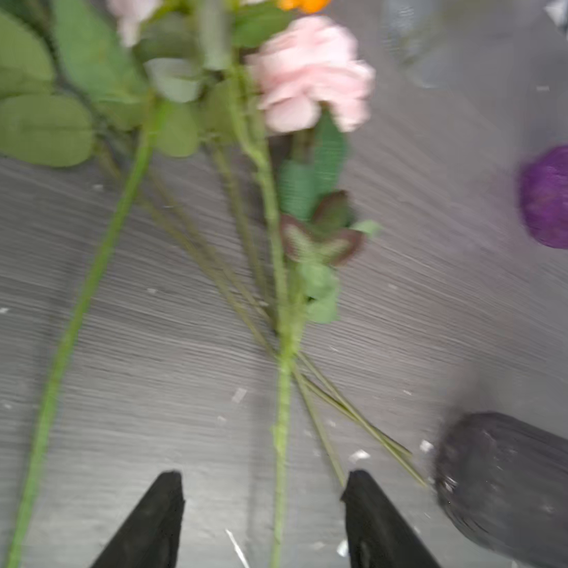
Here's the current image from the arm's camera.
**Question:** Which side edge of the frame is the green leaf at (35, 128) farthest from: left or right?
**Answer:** right

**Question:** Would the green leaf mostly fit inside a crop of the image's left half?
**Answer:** yes

